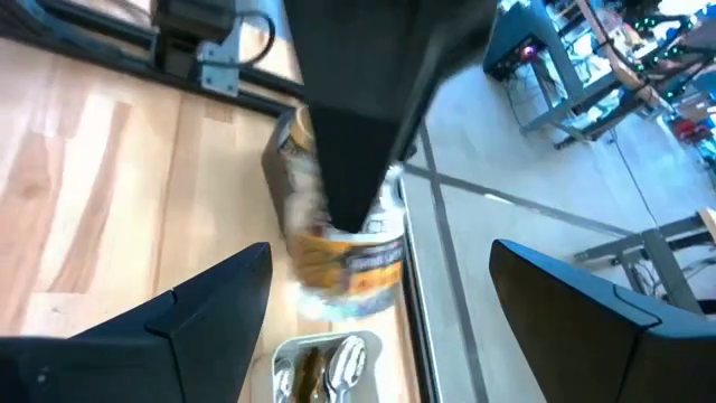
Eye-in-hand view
### Which is closer: the spot at pixel column 594, row 208, the spot at pixel column 591, row 348? Tell me briefly.
Closer: the spot at pixel column 591, row 348

### Let me know the depth of the spot at pixel column 568, row 353. Tell me briefly.
Roughly 7.5 cm from the viewpoint.

### Say which is more distant from the camera: the spot at pixel column 38, row 18 or the spot at pixel column 41, row 300. Answer in a sentence.
The spot at pixel column 38, row 18 is farther.

